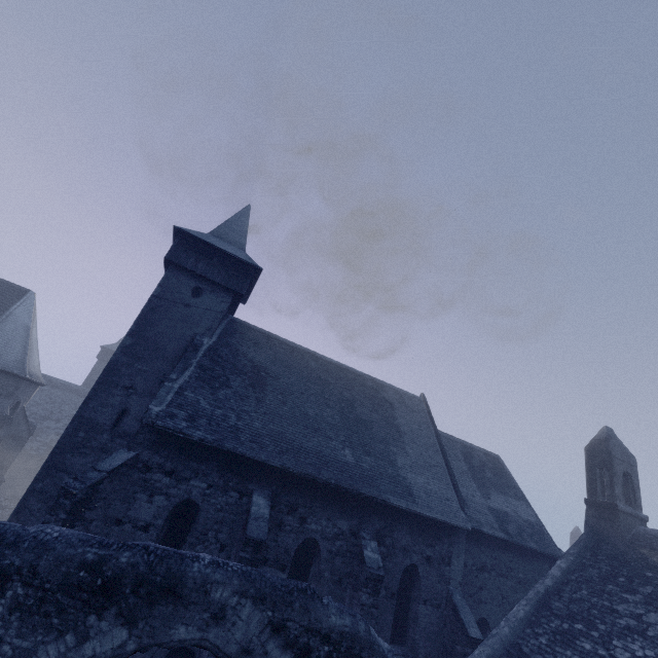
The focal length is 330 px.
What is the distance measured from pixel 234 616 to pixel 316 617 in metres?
1.68

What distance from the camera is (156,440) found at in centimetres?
1055

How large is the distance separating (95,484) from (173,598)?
4454 millimetres

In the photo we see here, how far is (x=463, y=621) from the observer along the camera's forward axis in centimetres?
1168

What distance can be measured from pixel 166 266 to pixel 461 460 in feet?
60.0

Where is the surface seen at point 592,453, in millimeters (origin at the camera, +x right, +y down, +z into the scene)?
(12167, 5764, 15180)

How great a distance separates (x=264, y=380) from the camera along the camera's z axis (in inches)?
573

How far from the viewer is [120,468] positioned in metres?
9.62

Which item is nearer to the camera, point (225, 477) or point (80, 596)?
point (80, 596)

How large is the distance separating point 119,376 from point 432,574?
14.3 meters

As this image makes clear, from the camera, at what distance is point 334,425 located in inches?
573

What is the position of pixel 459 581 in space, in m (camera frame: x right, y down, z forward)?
(5.17, 10.03, 13.07)

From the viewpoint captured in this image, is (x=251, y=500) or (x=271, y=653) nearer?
(x=271, y=653)

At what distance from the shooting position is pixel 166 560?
6.48 metres

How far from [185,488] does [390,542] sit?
777 cm

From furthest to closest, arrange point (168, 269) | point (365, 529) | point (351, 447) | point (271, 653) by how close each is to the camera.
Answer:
point (168, 269)
point (351, 447)
point (365, 529)
point (271, 653)

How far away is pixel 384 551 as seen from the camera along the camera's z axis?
12.3m

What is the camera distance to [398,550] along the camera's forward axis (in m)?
12.5

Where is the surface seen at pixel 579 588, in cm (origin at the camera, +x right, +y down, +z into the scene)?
(899, 933, 1182)

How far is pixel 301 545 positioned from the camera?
11594mm

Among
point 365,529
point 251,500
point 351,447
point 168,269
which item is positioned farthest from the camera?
point 168,269

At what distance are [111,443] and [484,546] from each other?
15874mm

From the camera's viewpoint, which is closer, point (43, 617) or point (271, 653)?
point (43, 617)
